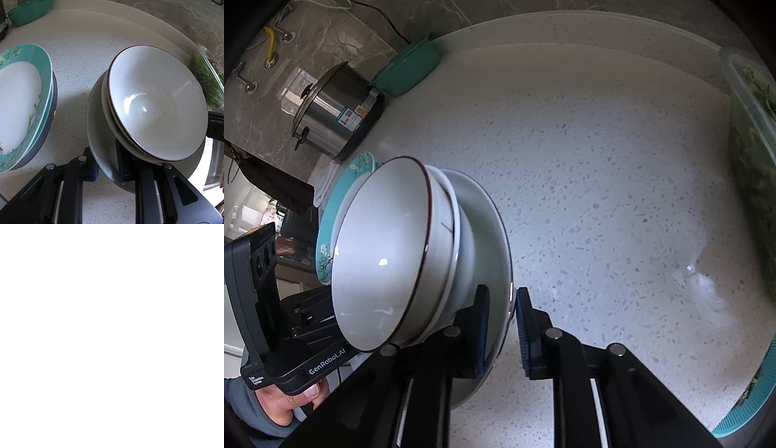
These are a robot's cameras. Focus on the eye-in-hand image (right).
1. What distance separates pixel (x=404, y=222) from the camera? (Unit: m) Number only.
0.138
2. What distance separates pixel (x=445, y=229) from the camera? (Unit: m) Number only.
0.096
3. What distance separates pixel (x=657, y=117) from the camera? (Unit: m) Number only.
0.127
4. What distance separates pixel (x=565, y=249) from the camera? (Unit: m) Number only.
0.138
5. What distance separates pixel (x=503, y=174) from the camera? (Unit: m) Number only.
0.179
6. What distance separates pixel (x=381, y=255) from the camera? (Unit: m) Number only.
0.140
